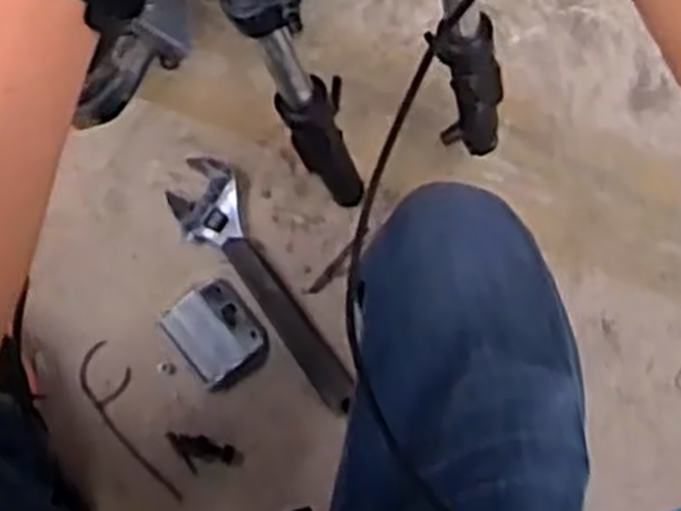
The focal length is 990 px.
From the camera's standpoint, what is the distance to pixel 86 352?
0.950m

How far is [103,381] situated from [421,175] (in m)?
0.373

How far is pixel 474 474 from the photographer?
64.6 cm

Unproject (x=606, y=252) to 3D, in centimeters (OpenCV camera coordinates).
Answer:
(27.1, -0.3, 101.7)

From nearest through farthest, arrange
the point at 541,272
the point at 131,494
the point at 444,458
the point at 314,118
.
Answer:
1. the point at 444,458
2. the point at 541,272
3. the point at 314,118
4. the point at 131,494

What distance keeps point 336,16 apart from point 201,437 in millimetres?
445

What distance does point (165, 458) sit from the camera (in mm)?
948

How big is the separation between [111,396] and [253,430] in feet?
0.460

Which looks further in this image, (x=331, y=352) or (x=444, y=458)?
(x=331, y=352)

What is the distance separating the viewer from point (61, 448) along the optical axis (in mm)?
933

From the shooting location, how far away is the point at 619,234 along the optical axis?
3.327 ft

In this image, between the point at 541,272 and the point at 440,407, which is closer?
the point at 440,407

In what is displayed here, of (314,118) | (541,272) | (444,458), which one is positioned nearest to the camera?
(444,458)

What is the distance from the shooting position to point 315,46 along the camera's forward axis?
1.017m

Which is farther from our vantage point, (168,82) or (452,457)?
(168,82)

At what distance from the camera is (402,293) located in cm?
73.9

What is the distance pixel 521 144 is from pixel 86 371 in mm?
494

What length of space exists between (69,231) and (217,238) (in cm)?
15.5

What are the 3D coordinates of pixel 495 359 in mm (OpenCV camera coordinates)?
(104, 70, 669)

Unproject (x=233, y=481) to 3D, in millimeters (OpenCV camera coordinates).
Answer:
(-103, 216, 941)

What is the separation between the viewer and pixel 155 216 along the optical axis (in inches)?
38.14

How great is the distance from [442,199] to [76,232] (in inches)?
15.93

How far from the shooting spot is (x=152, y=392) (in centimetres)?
94.9
